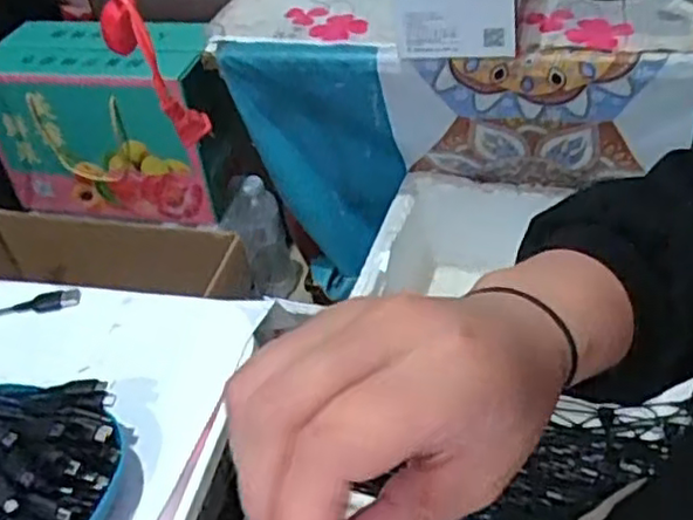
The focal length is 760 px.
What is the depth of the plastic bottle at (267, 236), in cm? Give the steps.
Endpoints: (237, 185), (291, 294)
Physical size ≈ 19.4 cm
Size in pixels = √((291 - 237)² + (294 - 185)²) = 122 px
Depth = focal length · physical size / size in pixels = 760 · 19.4 / 122 = 120.9 cm
